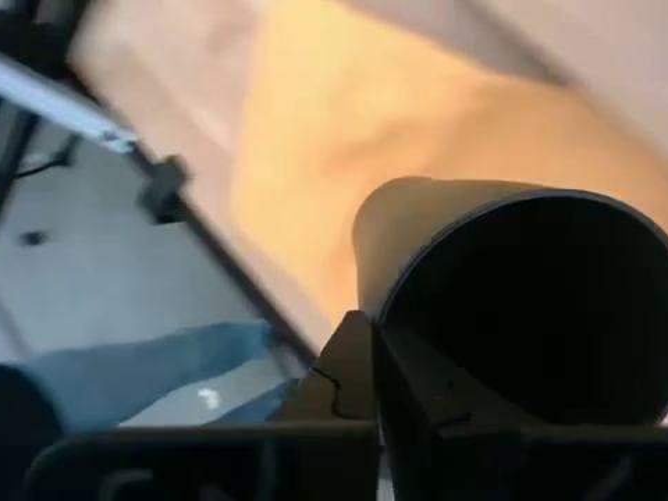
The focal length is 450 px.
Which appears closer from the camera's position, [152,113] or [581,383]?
[581,383]

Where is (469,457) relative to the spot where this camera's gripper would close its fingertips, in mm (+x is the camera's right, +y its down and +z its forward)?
(4, 4, -59)

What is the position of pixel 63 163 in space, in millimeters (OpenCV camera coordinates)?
(-974, -313, 1620)

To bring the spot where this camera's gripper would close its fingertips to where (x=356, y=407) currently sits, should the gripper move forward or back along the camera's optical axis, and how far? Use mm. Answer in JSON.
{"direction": "back", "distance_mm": 46}

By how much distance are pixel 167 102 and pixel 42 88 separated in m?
0.102

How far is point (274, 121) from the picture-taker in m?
0.286

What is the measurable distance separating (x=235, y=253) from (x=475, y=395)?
12.36 inches

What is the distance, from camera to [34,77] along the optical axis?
0.373m

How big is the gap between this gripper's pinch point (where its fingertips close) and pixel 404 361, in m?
0.030

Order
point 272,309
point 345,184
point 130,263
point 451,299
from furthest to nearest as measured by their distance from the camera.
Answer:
point 130,263 > point 272,309 > point 345,184 > point 451,299

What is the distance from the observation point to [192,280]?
1422 mm

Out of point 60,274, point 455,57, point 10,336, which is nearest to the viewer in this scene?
point 455,57

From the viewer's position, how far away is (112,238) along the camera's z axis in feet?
5.115

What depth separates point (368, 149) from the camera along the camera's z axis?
27.2 centimetres

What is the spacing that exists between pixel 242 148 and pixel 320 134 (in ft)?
0.197

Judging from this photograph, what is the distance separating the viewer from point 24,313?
1.843 m

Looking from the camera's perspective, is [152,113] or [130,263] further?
[130,263]

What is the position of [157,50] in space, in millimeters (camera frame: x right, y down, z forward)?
(-143, -162, 366)

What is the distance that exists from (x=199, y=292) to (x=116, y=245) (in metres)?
0.383

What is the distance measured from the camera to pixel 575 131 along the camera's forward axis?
0.221m

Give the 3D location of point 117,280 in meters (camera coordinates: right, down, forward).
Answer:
(-0.756, 0.105, 1.574)

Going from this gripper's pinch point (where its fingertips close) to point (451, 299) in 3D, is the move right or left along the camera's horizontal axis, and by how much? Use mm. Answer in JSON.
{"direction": "right", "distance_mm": 32}

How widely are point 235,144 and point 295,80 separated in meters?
0.093

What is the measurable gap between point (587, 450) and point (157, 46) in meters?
0.410

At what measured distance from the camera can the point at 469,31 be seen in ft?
0.812

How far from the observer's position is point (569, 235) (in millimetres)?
131

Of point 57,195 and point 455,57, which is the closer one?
point 455,57
